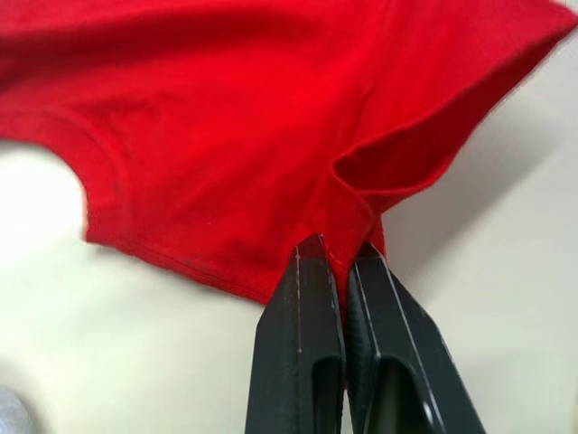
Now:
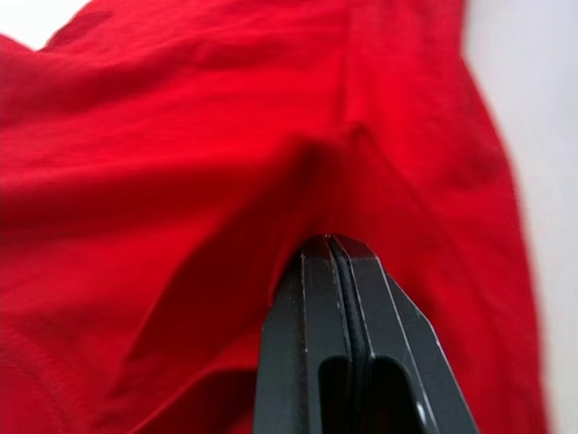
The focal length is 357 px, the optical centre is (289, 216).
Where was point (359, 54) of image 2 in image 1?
out of view
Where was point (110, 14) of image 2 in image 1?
out of view
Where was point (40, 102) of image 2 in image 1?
out of view
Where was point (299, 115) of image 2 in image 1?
out of view
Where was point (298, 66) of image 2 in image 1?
out of view
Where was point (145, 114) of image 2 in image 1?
out of view
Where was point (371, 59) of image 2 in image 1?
out of view
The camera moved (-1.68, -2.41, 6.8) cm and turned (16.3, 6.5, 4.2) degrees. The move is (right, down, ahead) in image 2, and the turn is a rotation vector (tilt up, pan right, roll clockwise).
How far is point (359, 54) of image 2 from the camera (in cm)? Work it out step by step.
In image 1: out of view, so can't triangulate
Estimated depth ~ 16.0 cm
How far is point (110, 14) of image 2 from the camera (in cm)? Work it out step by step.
In image 1: out of view, so can't triangulate
Estimated depth ~ 20.4 cm
